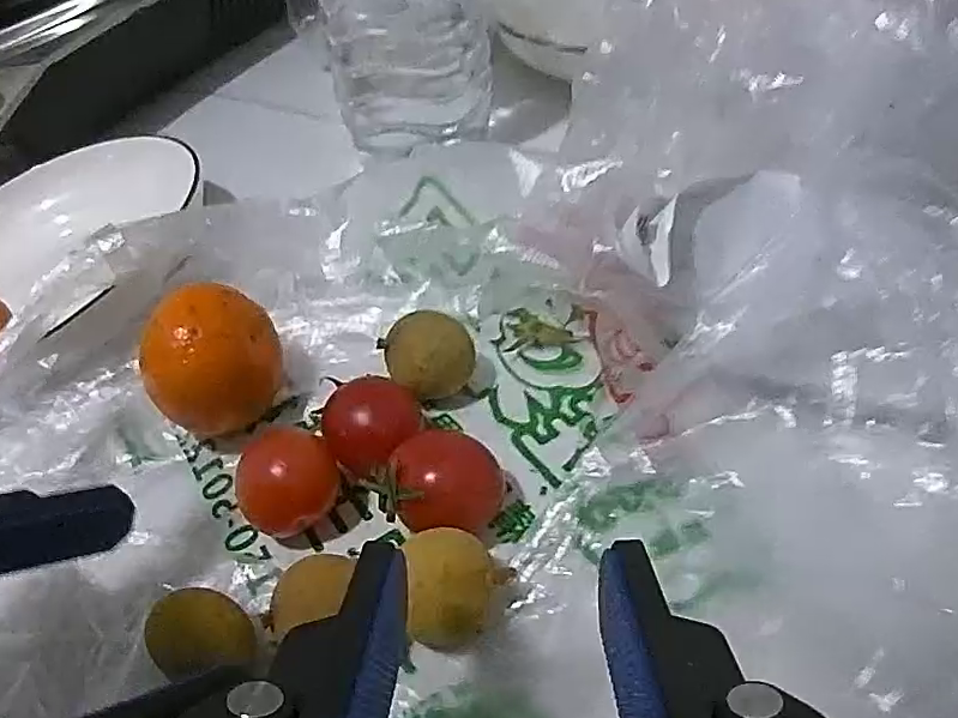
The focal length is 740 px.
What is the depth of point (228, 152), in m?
0.368
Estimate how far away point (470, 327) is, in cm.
22.4
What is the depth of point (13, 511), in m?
0.137
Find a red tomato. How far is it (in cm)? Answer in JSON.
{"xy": [287, 472], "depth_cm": 17.6}
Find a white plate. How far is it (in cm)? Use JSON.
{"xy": [34, 218], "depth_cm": 32.3}
